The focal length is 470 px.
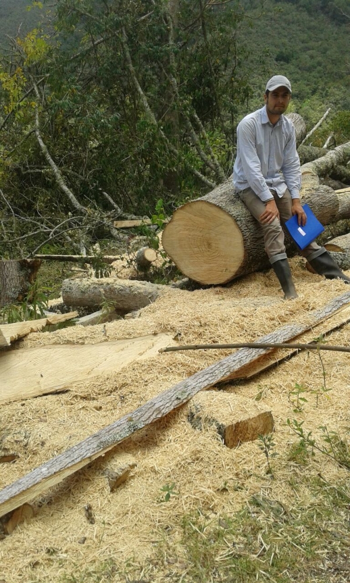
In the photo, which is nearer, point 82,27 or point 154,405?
point 154,405

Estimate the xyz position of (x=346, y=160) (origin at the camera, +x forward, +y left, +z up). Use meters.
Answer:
(8.32, -3.02, 2.31)

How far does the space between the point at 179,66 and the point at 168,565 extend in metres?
9.19

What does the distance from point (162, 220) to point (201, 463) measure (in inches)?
132

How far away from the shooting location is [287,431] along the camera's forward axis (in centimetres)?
236

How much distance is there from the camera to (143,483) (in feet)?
7.04

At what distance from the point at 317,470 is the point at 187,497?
1.94 feet

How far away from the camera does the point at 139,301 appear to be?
4.51 metres

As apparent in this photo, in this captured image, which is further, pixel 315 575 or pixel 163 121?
pixel 163 121

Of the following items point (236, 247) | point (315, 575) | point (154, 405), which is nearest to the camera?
point (315, 575)

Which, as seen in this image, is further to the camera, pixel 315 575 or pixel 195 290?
pixel 195 290

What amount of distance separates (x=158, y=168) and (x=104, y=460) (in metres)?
6.68

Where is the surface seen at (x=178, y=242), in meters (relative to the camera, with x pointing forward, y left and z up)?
(4.59, -0.04, 0.47)

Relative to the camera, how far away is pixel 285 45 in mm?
25516

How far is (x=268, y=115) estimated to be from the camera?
4031 millimetres

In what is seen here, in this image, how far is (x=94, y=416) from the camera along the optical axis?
2689 millimetres

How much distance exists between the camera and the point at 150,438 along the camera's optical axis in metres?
2.46

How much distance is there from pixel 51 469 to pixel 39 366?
124cm

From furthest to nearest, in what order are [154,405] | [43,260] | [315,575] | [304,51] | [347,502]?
[304,51] > [43,260] > [154,405] > [347,502] > [315,575]

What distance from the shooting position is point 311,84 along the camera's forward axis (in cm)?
2261

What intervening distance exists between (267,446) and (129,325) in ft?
5.54

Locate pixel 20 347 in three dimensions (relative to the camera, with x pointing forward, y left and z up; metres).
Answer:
(3.52, 1.15, -0.41)

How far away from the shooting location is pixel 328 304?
3.45 metres
